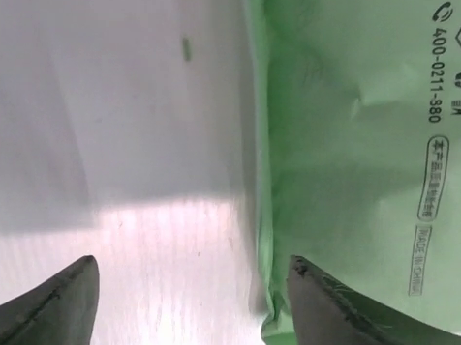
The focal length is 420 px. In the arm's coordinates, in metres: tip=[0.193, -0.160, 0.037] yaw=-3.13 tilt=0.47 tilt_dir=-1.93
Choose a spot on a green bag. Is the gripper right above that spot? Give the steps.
Green bag: at (432, 82)
Going straight down, the gripper lands at: (181, 229)
Error right in the image ≈ 0.072 m
Error up in the image ≈ 0.062 m
Image right, in the arm's axes = (cos(yaw), sin(yaw)) = (cos(-3.13), sin(-3.13)) = (-1.000, -0.012)
Image up, in the arm's axes = (-sin(yaw), cos(yaw)) = (0.012, -1.000)
Move = error right × image right + error up × image up = 0.072 × (-1.000, -0.012) + 0.062 × (0.012, -1.000) = (-0.071, -0.063) m
Goal = tip + move = (0.193, -0.160) + (-0.071, -0.063) = (0.122, -0.223) m
Length of the move = √((-0.071)² + (-0.063)²) = 0.095 m
Lined up (within 0.02 m)? 0.095 ≥ 0.02, so no
